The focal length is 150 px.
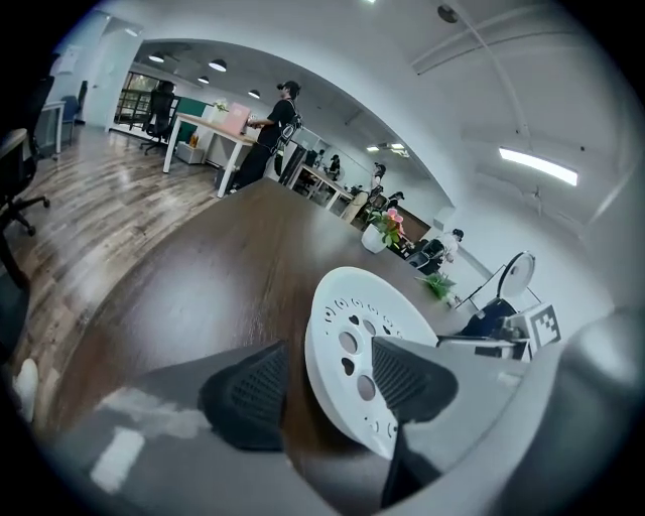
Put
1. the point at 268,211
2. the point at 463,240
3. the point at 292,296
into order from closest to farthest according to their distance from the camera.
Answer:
the point at 292,296
the point at 268,211
the point at 463,240

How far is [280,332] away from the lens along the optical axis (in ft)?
0.449

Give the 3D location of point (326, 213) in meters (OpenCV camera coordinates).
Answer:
(-0.009, -0.183, 0.529)

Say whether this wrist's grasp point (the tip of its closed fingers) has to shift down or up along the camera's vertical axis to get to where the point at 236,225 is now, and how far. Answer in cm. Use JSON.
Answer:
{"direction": "up", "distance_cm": 11.3}

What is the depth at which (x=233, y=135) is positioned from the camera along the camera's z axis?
3.799ft

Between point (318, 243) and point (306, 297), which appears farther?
point (318, 243)

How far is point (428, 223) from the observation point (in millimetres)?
3443

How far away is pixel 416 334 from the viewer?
0.529 ft

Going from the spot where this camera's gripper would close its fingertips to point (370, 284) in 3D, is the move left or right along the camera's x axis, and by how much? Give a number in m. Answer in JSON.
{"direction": "right", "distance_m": 0.053}

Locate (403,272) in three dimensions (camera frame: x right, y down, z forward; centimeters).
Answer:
(29.6, 3.3, 56.5)

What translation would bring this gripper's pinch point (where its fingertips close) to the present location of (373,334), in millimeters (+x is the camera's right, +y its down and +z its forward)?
(53, 42, 82)

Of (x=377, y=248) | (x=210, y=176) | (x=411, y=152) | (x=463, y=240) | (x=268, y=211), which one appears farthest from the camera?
(x=463, y=240)

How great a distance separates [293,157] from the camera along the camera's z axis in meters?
2.156

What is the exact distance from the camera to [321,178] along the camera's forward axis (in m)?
2.549

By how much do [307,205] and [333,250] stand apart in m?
0.236

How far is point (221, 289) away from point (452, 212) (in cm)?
423.9

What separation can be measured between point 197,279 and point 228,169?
189.3 cm

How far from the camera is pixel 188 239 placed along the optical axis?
13.7 cm

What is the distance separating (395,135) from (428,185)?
2.387 m

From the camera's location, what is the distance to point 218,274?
0.449ft

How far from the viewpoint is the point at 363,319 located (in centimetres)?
19.9

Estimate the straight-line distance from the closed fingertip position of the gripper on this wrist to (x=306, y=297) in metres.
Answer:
0.089

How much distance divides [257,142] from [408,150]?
2.534m

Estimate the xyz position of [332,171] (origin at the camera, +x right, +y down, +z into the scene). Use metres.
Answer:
(0.111, -3.009, 4.493)

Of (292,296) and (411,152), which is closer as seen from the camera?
(292,296)

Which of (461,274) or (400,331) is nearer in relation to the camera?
(400,331)

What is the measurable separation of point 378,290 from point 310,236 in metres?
0.183
